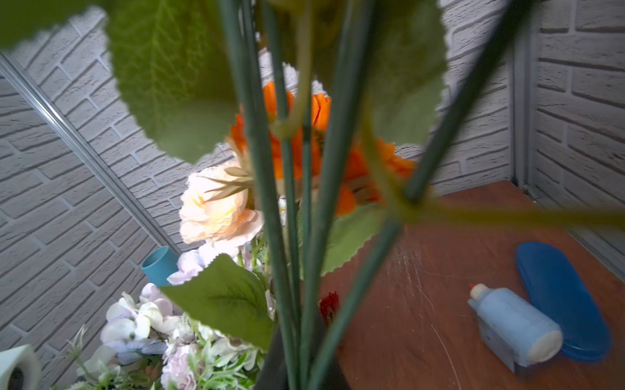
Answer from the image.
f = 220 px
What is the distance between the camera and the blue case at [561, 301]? 0.293 meters
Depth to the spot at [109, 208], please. 0.790 meters
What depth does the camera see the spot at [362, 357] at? 0.373 meters
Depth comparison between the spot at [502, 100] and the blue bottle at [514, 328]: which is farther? the spot at [502, 100]
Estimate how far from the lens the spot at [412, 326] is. 0.375 meters
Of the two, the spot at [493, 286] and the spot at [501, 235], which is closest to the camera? the spot at [493, 286]
